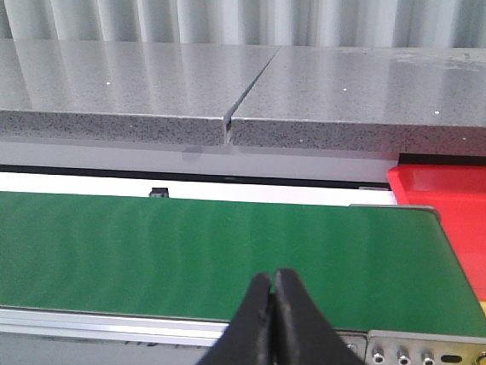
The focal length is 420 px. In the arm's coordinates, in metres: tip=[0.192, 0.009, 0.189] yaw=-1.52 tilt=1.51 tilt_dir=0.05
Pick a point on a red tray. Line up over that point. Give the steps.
Red tray: at (477, 225)
Where the gripper would land: below the image
Offset right in the image ≈ 0.235 m
Offset up in the image ≈ 0.332 m
Image right, in the arm's axes = (cos(yaw), sin(yaw)) = (cos(-1.52), sin(-1.52)) = (0.051, -0.999)
Image up, in the arm's axes = (-sin(yaw), cos(yaw)) = (0.999, 0.051)
Move = offset right * image right + offset up * image up = 0.235 * (0.051, -0.999) + 0.332 * (0.999, 0.051) = (0.344, -0.218) m
New position = tip + move = (0.192, 0.009) + (0.344, -0.218) = (0.536, -0.209) m
Distance to move = sqrt(0.344^2 + (-0.218)^2) = 0.407 m
Lined up before moving (within 0.02 m)? 0.407 >= 0.02, so no
